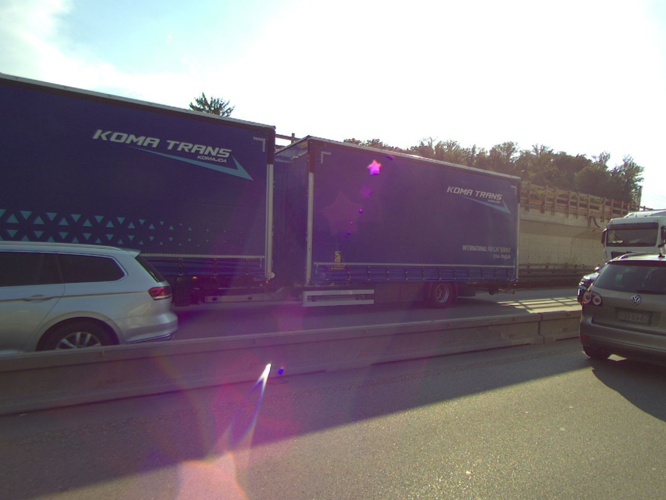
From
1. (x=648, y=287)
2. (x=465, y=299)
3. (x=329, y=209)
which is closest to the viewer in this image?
(x=648, y=287)

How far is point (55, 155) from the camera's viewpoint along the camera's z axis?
6.83 m

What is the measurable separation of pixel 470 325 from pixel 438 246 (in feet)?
17.3

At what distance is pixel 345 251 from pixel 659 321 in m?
6.33

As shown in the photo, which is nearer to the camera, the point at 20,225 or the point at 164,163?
the point at 20,225

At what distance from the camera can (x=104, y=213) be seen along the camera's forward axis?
7.20m

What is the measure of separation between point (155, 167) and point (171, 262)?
10.6 feet

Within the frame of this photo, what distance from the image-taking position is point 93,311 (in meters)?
4.42

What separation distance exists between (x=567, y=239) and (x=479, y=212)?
2109 centimetres

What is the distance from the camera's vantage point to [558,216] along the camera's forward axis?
26.7 meters

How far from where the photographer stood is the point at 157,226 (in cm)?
763

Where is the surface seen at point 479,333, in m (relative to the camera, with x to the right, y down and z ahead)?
(2.35, 1.29, 6.56)

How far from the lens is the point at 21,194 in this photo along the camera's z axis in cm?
661

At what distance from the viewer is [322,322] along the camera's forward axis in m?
8.59

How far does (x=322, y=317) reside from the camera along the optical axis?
8980mm

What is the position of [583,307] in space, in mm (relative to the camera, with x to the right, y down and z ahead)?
(3170, 696, 5180)

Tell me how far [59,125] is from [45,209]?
1.36m

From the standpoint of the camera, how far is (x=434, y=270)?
37.3 feet

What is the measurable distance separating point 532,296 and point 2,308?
46.8 ft

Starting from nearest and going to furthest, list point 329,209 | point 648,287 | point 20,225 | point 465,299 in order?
point 648,287 → point 20,225 → point 329,209 → point 465,299

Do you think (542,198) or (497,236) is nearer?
(497,236)

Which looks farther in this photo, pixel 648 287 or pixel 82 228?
pixel 82 228

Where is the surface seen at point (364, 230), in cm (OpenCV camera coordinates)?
(78, -47, 1012)
